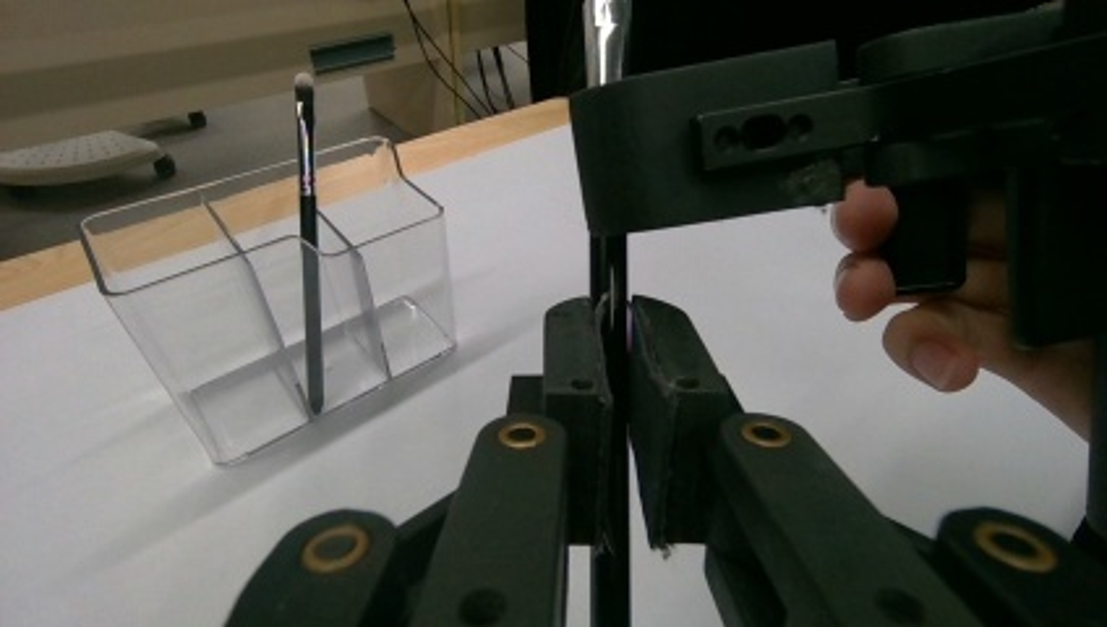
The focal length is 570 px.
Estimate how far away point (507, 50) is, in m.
1.80
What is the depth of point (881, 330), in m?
0.33
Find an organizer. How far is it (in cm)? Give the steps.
Pixel: (210, 309)
Opposite edges: (142, 350), (433, 201)
Size in pixels = √((433 − 142)² + (350 − 201)²) = 327 px
Actual size ≈ 12.7 cm
Distance = focal length × actual size ÷ size in pixels = 570 × 12.7 ÷ 327 = 22.1 cm
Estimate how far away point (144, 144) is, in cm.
153.8
